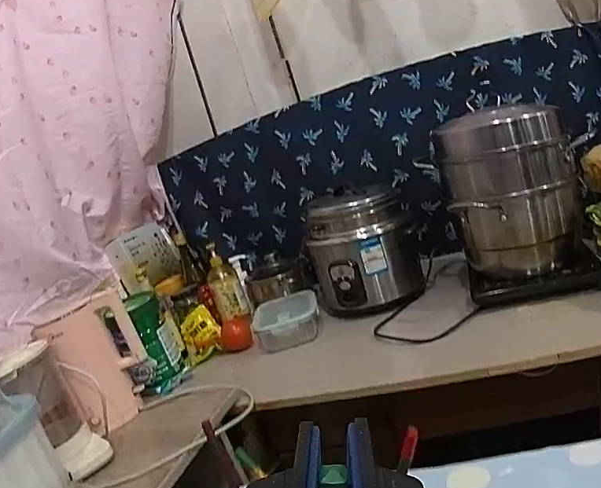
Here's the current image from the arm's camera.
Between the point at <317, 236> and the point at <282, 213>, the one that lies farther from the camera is the point at <282, 213>.
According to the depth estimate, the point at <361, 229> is 41 inches from the camera.
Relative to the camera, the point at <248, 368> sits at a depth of 39 inches.
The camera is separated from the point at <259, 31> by 54 inches.
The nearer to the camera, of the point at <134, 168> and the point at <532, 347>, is the point at <532, 347>.
